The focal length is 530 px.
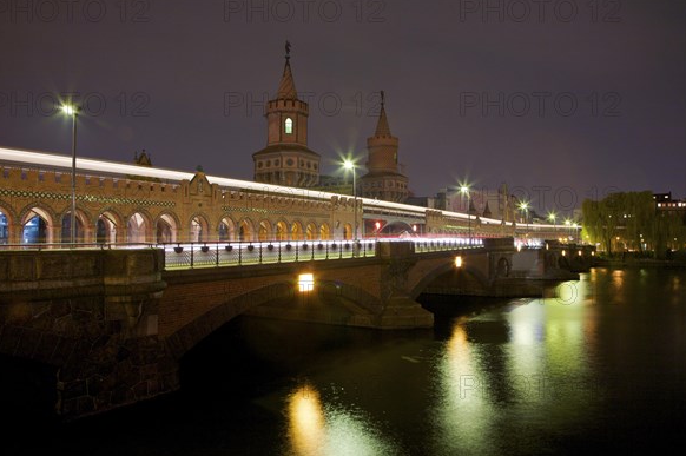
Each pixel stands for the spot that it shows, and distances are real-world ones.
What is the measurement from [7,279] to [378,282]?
23826 mm

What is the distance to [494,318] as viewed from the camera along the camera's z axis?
144 feet

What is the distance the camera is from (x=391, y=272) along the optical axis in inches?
1380

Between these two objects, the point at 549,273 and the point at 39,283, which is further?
the point at 549,273

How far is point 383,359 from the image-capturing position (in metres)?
28.1

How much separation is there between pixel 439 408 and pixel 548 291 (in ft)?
157

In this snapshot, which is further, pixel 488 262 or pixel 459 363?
pixel 488 262

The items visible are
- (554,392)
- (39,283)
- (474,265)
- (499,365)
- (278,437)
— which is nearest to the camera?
(39,283)

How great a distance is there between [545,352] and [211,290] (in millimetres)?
20421

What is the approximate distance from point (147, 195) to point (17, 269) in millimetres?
25412

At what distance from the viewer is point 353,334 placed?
3447cm

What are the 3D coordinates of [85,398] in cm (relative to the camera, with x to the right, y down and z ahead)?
(-764, 507, 1579)

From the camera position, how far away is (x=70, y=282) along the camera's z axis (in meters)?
15.2

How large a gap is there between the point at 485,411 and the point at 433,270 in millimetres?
23584

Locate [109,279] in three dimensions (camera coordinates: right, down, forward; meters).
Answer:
(-7.10, 1.58, 16.18)

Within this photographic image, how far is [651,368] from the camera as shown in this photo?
27292 millimetres

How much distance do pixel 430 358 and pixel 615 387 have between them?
29.1 feet

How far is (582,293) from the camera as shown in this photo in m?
60.1

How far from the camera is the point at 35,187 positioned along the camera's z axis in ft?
103

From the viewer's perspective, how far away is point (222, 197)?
4607 cm

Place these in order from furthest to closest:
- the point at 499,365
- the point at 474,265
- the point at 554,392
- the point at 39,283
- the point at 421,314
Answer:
the point at 474,265 > the point at 421,314 > the point at 499,365 > the point at 554,392 > the point at 39,283

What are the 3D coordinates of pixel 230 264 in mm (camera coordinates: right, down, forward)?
(-4724, 1536, 22400)

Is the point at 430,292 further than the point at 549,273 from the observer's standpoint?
No
